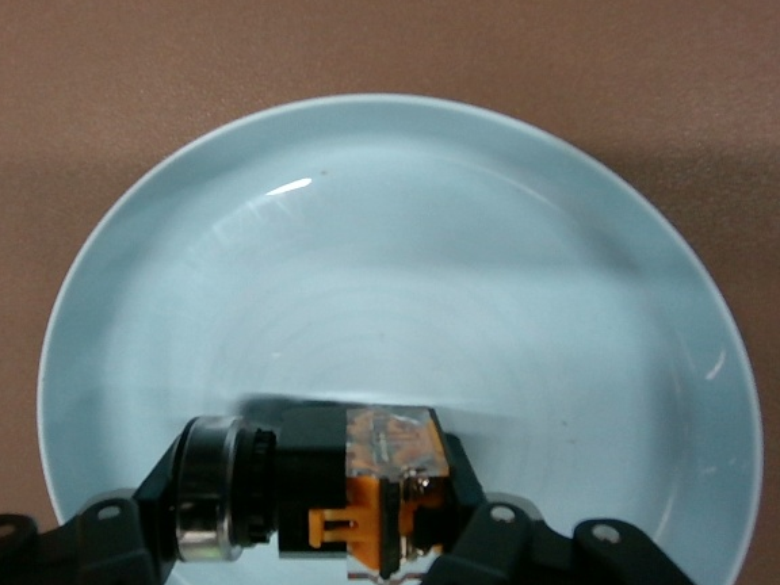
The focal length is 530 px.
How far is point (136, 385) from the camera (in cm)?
15.4
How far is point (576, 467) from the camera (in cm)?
14.3
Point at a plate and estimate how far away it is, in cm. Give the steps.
Position in the image: (378, 249)
Opposite edges: (62, 288), (748, 366)
Apparent span = sqrt((748 - 62)**2 + (366 - 288)**2) = 690 px
Actual span ~ 17.3 cm
Distance from the camera = focal length * actual span / apparent span = 530 * 17.3 / 690 = 13.3 cm
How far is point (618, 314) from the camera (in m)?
0.13
